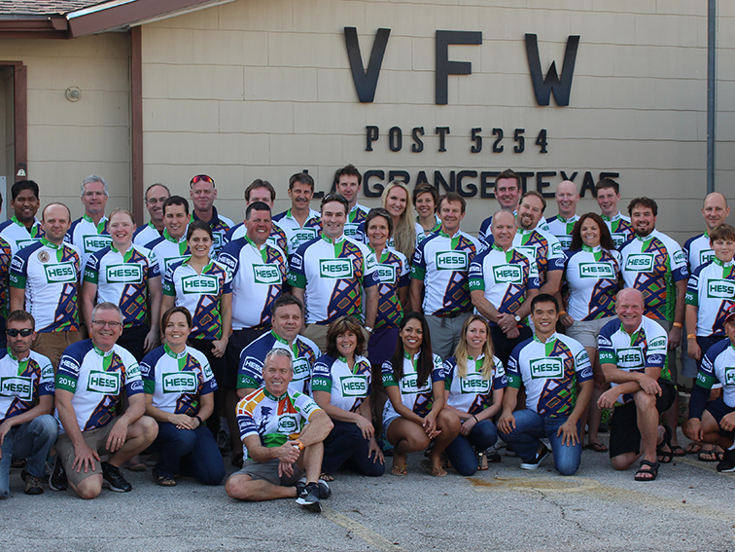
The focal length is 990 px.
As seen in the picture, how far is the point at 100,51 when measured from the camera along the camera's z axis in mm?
8479

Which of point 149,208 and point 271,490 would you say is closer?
point 271,490

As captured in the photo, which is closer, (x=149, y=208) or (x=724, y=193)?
(x=149, y=208)

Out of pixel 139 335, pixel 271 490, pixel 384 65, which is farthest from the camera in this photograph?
pixel 384 65

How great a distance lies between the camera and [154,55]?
27.8 ft

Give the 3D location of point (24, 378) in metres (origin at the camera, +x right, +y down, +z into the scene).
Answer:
(-2.10, 0.63, 6.04)

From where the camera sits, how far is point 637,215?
298 inches

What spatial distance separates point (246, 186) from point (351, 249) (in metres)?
1.99

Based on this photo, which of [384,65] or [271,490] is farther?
[384,65]

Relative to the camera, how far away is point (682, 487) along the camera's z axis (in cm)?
618

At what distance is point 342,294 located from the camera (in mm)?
7006

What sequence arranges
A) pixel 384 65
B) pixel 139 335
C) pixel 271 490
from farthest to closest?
1. pixel 384 65
2. pixel 139 335
3. pixel 271 490

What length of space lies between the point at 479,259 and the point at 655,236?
1422 mm

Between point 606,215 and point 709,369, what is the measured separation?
1.81m

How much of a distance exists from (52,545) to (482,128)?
5.84 meters

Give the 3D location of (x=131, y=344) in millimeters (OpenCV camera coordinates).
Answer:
(-1637, 472, 6853)

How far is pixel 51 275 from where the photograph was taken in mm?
6598

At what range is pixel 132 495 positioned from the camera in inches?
233

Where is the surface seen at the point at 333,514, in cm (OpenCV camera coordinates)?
(-19, 132, 549)

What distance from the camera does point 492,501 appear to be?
582 cm

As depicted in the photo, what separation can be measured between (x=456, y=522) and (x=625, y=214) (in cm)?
505

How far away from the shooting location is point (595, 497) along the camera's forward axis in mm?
5898

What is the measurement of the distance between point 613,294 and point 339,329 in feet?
7.40
